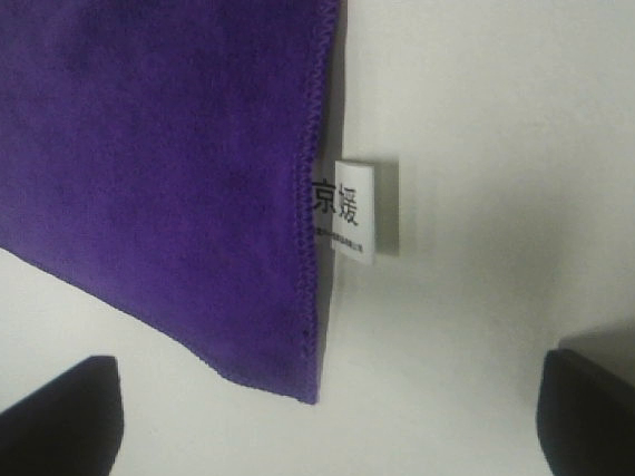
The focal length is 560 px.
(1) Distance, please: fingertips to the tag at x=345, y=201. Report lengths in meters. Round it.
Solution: 0.04 m from the fingertips.
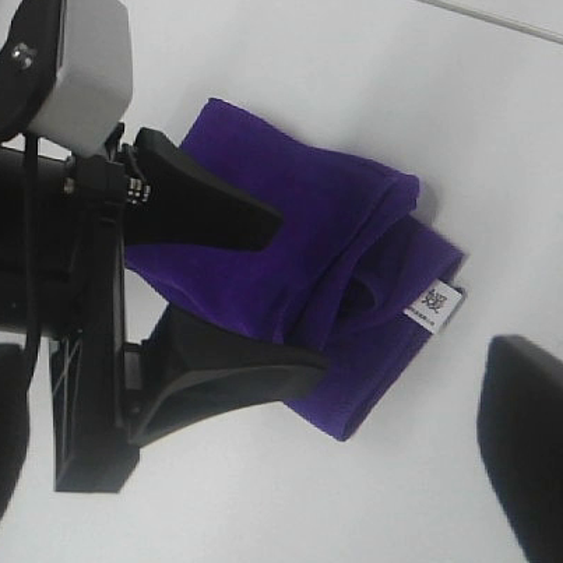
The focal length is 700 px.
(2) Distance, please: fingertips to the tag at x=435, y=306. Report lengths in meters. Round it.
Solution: 0.26 m from the fingertips.
